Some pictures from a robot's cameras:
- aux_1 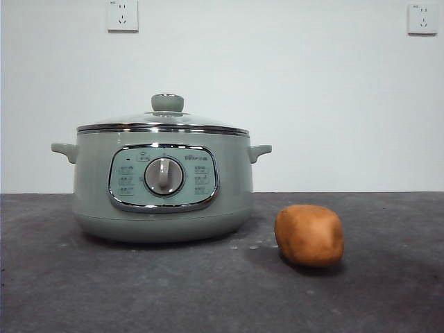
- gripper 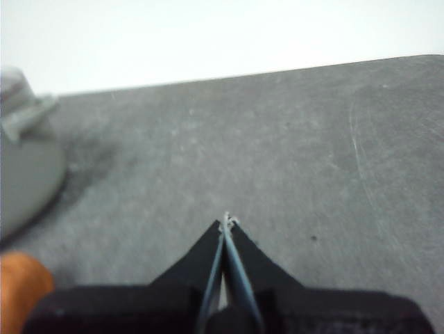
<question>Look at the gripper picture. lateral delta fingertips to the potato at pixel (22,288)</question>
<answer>15.1 centimeters left</answer>
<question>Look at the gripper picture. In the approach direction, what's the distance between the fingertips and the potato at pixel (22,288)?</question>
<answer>6.7 centimeters</answer>
